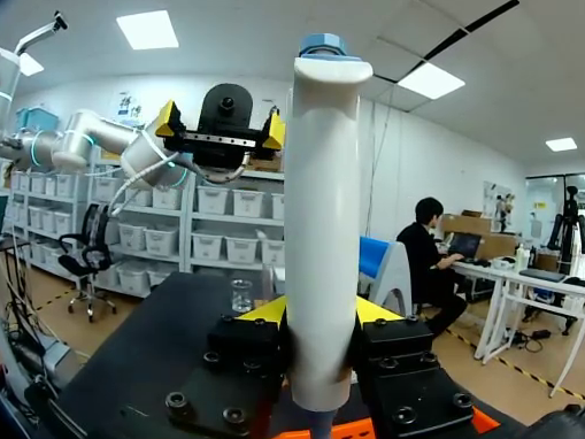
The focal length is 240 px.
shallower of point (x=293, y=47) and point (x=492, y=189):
point (x=293, y=47)
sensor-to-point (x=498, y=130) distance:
2.67 m
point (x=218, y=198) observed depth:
2.09 m
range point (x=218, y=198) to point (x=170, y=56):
1.81 m
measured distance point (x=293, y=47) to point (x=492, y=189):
4.16 m
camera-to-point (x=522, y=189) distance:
3.64 m
